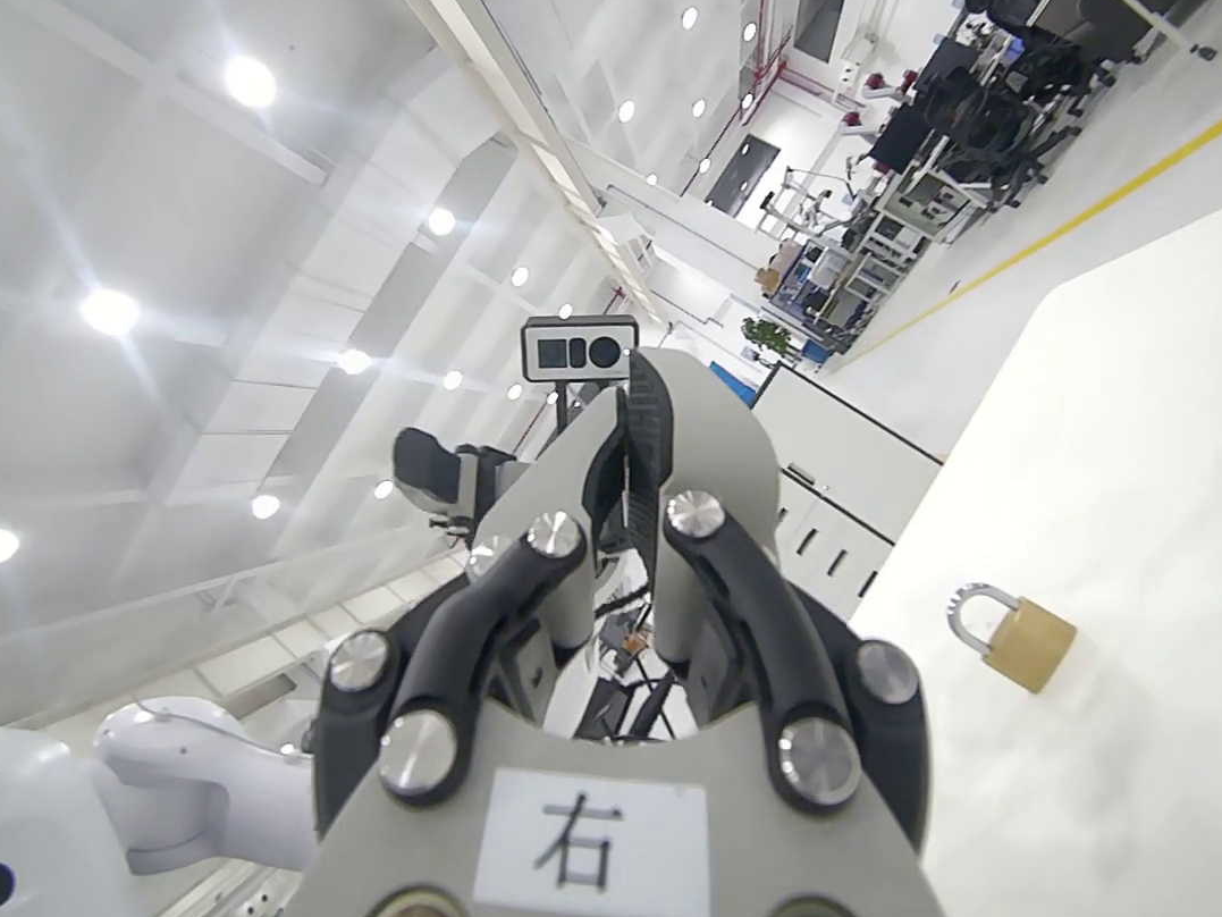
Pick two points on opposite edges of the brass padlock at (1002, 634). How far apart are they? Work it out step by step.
Physical size: about 4.1 cm
Edge pixels: (986, 661), (1025, 600)
Apparent size = sqrt((1025 - 986)^2 + (661 - 600)^2) = 72 px
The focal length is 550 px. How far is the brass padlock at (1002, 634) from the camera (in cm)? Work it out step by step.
Depth = focal length * physical size / apparent size = 550 * 4.1 / 72 = 31.3 cm
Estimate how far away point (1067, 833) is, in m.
0.215
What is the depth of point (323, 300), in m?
3.500
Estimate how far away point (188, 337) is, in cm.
304.3
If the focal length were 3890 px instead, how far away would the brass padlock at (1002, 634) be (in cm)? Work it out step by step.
Depth = focal length * physical size / apparent size = 3890 * 4.1 / 72 = 221.5 cm
